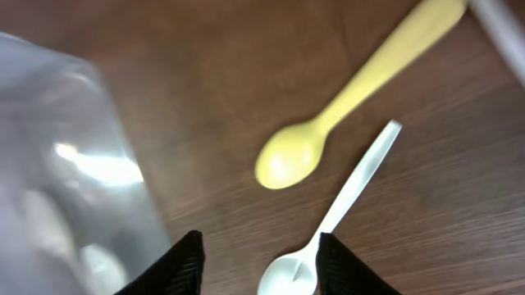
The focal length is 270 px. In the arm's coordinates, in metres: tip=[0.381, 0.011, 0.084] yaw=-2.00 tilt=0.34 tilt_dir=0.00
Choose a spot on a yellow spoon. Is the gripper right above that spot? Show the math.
Yellow spoon: pixel (289, 159)
Going straight down, the gripper lands at: (278, 184)
Offset right in the picture ≈ 0.006 m
Offset up in the picture ≈ 0.017 m
Picture right, in the arm's axes = (cos(yaw), sin(yaw)) = (cos(-2.00), sin(-2.00)) = (-0.416, -0.909)
Picture up, in the arm's axes = (-sin(yaw), cos(yaw)) = (0.909, -0.416)
Move = offset right · picture right + offset up · picture up = 0.006 · (-0.416, -0.909) + 0.017 · (0.909, -0.416) = (0.013, -0.013) m
Target = tip + move = (0.381, 0.011) + (0.013, -0.013) = (0.394, -0.002) m
Distance to move = √(0.013² + (-0.013)²) = 0.018 m
Lined up (within 0.02 m)? 0.018 < 0.02, so yes
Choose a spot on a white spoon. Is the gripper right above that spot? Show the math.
White spoon: pixel (289, 278)
Going straight down, the gripper lands at: (278, 184)
Offset right in the picture ≈ 0.008 m
Offset up in the picture ≈ -0.073 m
Picture right, in the arm's axes = (cos(yaw), sin(yaw)) = (cos(-2.00), sin(-2.00)) = (-0.416, -0.909)
Picture up, in the arm's axes = (-sin(yaw), cos(yaw)) = (0.909, -0.416)
Move = offset right · picture right + offset up · picture up = 0.008 · (-0.416, -0.909) + (-0.073) · (0.909, -0.416) = (-0.070, 0.023) m
Target = tip + move = (0.381, 0.011) + (-0.070, 0.023) = (0.311, 0.034) m
Distance to move = √((-0.070)² + 0.023²) = 0.074 m
Lined up (within 0.02 m)? 0.074 ≥ 0.02, so no
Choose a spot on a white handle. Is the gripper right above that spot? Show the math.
White handle: pixel (365, 169)
Going straight down, the gripper lands at: (278, 184)
Offset right in the picture ≈ 0.056 m
Offset up in the picture ≈ 0.010 m
Picture right, in the arm's axes = (cos(yaw), sin(yaw)) = (cos(-2.00), sin(-2.00)) = (-0.416, -0.909)
Picture up, in the arm's axes = (-sin(yaw), cos(yaw)) = (0.909, -0.416)
Move = offset right · picture right + offset up · picture up = 0.056 · (-0.416, -0.909) + 0.010 · (0.909, -0.416) = (-0.014, -0.055) m
Target = tip + move = (0.381, 0.011) + (-0.014, -0.055) = (0.367, -0.044) m
Distance to move = √((-0.014)² + (-0.055)²) = 0.057 m
Lined up (within 0.02 m)? 0.057 ≥ 0.02, so no
